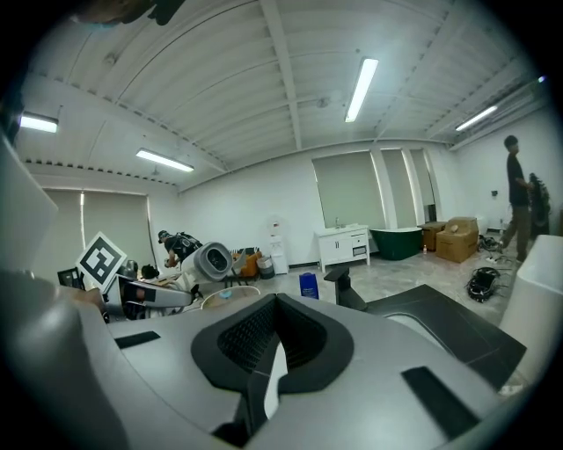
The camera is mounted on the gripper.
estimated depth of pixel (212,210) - 326 cm
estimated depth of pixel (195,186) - 333 cm
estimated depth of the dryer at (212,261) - 23 cm
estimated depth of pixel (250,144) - 240 cm
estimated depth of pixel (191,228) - 342 cm
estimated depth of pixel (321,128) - 218 cm
